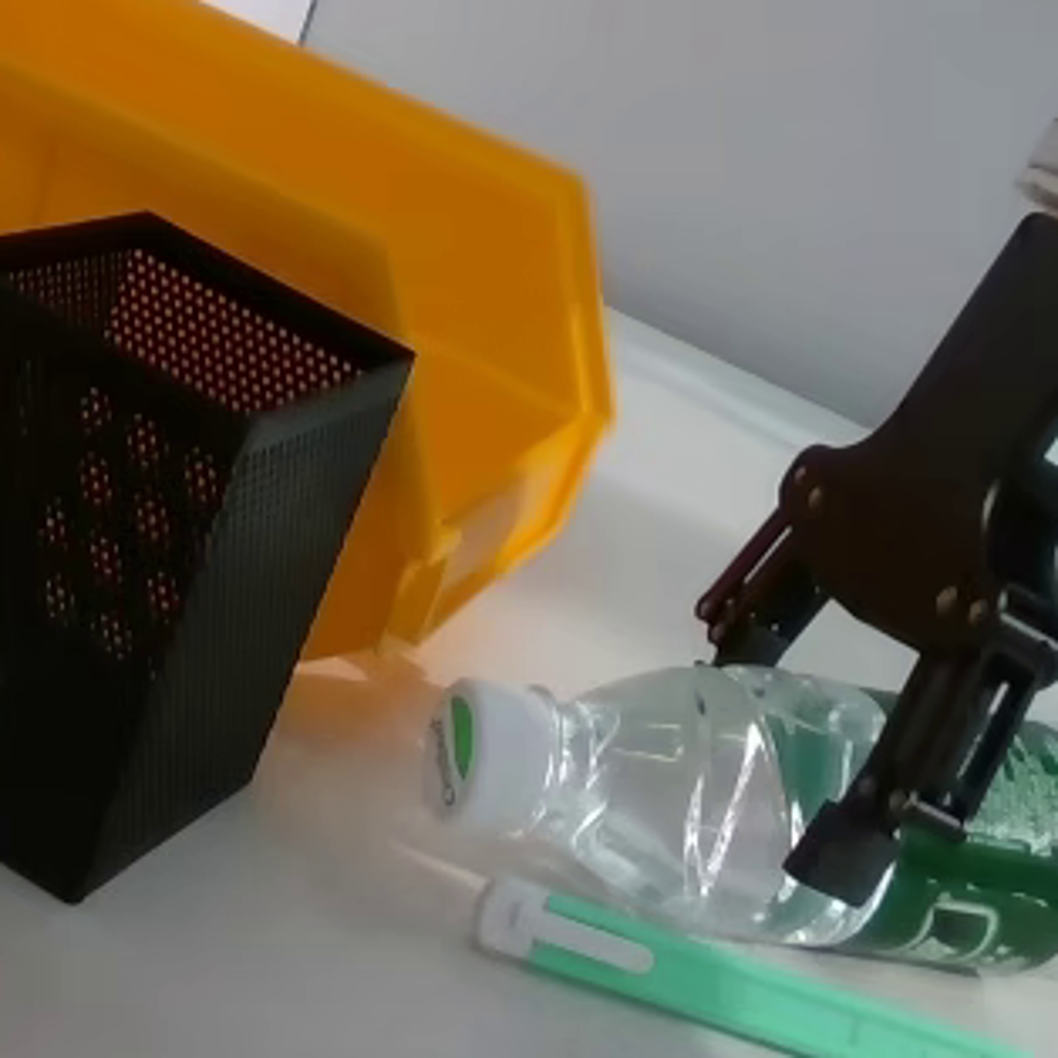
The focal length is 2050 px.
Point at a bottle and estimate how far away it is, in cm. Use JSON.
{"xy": [678, 783], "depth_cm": 44.0}
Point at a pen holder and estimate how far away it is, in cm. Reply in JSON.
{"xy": [139, 429], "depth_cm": 36.3}
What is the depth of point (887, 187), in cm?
88.4
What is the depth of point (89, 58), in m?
0.598
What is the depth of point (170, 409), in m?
0.359
